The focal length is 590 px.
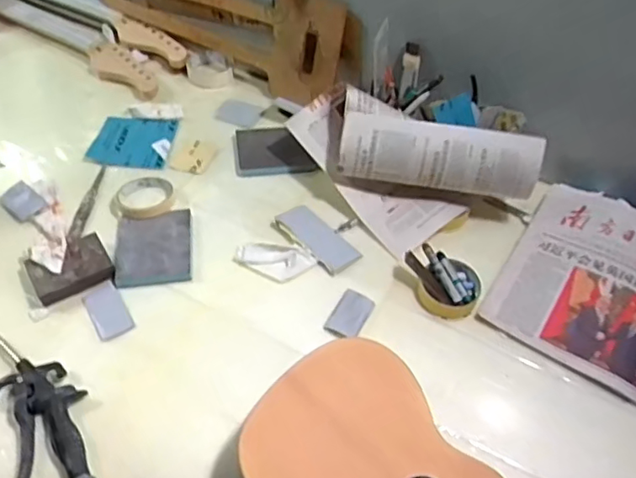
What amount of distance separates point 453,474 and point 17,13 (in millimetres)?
1135

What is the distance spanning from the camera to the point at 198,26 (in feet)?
3.479

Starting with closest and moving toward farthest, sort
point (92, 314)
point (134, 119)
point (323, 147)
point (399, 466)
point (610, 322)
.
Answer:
point (399, 466), point (610, 322), point (92, 314), point (323, 147), point (134, 119)

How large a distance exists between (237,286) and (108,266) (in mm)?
168

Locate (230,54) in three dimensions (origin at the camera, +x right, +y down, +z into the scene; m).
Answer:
(-0.155, -0.328, 1.053)

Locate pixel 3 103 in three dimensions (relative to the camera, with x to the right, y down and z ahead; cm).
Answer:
(-54.3, -23.5, 102.3)

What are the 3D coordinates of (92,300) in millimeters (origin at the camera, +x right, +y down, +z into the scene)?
(-286, 78, 754)

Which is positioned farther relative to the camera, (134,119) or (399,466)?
(134,119)

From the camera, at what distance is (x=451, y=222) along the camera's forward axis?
831mm

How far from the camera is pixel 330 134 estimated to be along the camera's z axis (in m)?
0.872

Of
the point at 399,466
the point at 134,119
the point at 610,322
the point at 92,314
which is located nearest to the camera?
the point at 399,466

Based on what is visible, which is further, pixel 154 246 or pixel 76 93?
pixel 76 93

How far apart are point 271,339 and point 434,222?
0.922 ft

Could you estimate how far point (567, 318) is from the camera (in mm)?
716

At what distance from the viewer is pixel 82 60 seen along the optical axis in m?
1.077

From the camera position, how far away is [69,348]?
2.317ft

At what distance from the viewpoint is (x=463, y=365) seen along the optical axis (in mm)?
692

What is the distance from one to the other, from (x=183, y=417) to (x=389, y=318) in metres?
0.273

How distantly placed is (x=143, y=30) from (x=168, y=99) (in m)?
0.175

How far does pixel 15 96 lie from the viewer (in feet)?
3.389

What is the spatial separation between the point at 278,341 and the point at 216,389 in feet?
0.316

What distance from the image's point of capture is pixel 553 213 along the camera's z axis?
78.8cm

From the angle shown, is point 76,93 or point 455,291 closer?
point 455,291
